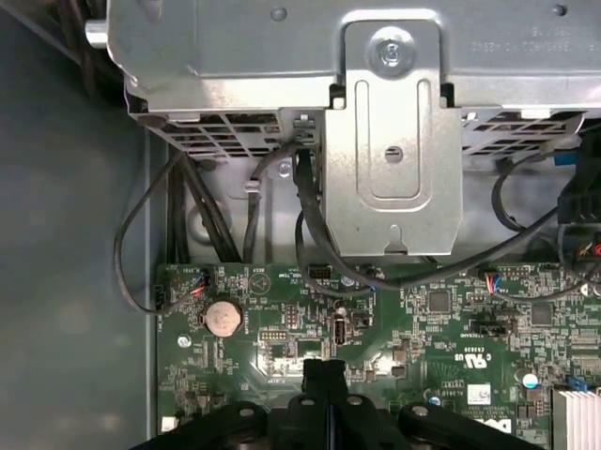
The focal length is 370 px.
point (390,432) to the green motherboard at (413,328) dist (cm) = 13
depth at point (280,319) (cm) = 21
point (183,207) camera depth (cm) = 23
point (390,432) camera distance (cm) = 9
